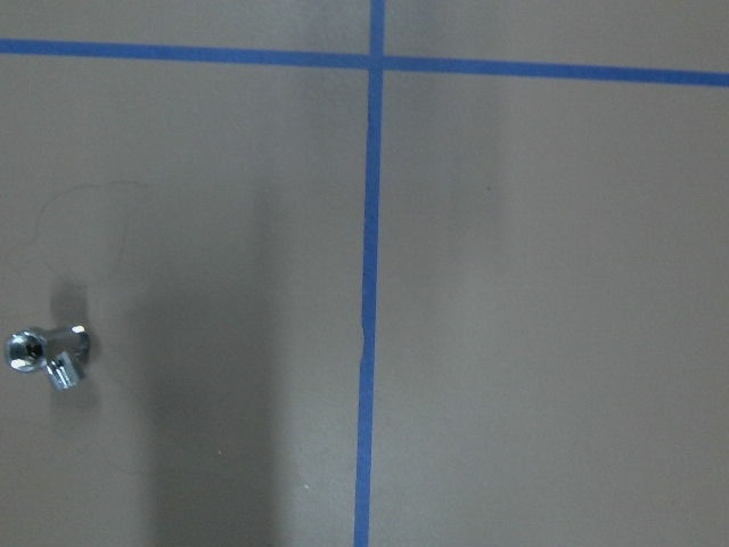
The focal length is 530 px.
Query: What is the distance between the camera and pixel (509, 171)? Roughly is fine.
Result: About 37 centimeters
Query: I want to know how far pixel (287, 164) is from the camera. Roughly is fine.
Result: About 37 centimeters
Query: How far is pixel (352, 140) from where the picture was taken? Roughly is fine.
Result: About 37 centimeters
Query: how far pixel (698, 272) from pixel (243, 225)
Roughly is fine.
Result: About 32 centimeters
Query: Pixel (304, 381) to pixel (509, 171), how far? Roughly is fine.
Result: About 21 centimeters
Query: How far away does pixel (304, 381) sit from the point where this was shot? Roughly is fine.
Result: About 36 centimeters
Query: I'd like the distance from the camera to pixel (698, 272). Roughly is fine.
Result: About 37 centimeters
